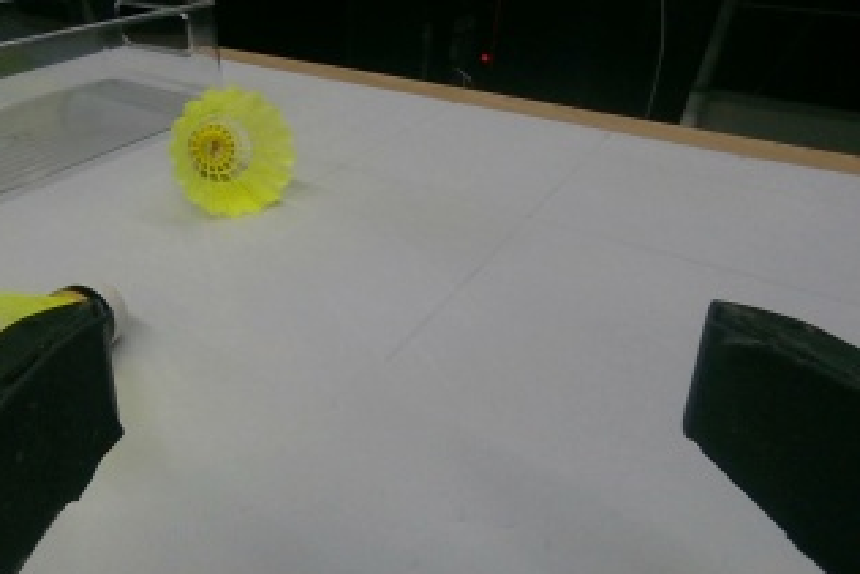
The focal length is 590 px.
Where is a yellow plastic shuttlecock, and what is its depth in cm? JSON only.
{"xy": [232, 148], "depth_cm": 31.7}
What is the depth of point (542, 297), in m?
0.250
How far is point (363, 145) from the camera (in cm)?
38.8
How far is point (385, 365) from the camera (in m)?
0.216
